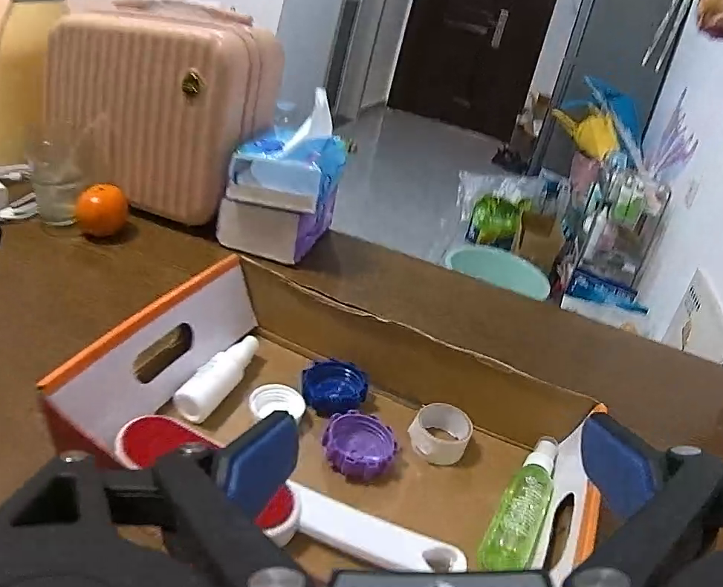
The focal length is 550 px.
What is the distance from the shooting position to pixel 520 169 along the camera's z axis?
3756mm

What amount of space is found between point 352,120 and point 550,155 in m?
1.897

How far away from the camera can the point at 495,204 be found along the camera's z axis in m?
2.505

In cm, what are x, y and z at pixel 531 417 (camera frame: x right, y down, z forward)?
(13.1, 9.7, 40.9)

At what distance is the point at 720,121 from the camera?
1.478 meters

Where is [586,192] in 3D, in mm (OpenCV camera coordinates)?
(995, -454, 2297)

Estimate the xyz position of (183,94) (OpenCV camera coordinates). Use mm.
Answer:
(-197, -211, 549)

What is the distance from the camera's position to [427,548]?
299 millimetres

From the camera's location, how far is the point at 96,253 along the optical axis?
1.833 feet

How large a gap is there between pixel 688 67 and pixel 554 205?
960 millimetres

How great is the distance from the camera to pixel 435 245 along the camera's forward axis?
8.774ft

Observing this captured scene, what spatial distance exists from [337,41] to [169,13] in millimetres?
3235

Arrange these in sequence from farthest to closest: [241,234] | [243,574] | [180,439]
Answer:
[241,234] > [180,439] > [243,574]

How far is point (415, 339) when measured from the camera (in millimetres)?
426

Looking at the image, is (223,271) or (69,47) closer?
(223,271)

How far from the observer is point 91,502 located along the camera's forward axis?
0.248 ft

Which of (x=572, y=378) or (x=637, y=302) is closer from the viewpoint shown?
(x=572, y=378)

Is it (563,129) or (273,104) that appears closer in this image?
(273,104)

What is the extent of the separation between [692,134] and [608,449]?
6.951 ft

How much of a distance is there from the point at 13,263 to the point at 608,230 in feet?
6.257

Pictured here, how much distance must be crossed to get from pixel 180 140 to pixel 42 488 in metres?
0.554

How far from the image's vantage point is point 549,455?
1.284 ft

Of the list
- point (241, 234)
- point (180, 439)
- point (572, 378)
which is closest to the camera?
point (180, 439)
